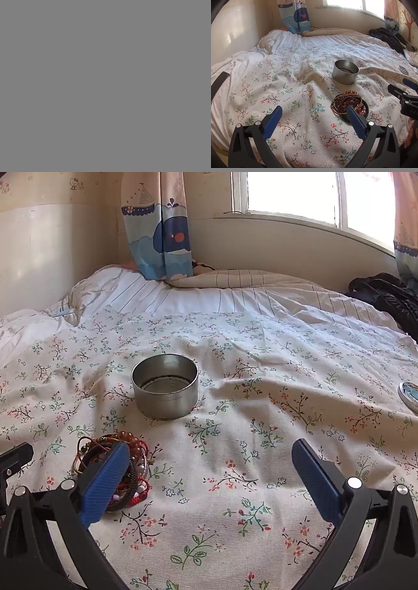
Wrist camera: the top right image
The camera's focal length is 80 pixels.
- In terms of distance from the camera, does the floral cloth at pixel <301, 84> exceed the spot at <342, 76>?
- Yes
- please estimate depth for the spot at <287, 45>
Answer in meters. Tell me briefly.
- It's about 0.611 m away.
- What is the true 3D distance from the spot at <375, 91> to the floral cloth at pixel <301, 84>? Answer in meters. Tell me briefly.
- It's about 0.281 m.
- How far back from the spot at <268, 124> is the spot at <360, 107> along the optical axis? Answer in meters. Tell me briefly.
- 0.114 m more distance.
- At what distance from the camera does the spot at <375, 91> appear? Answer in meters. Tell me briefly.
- I'd say 0.226 m.
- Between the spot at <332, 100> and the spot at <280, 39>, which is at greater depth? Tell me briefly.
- The spot at <280, 39>, by depth.
